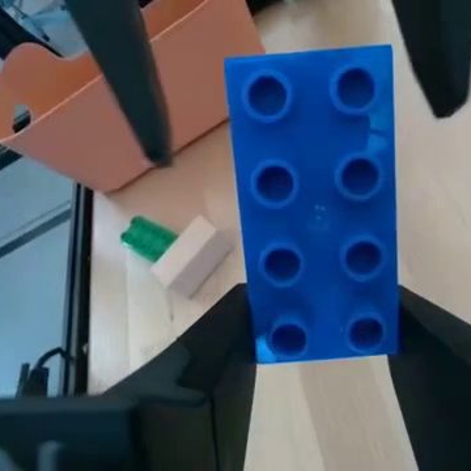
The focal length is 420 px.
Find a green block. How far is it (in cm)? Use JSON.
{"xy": [148, 237], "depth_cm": 37.4}
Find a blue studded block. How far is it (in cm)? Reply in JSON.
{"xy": [310, 98], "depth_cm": 8.0}
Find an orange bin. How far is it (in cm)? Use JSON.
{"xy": [79, 138], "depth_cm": 38.1}
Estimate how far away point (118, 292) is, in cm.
38.8
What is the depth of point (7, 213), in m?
2.098
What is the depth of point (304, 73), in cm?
7.9
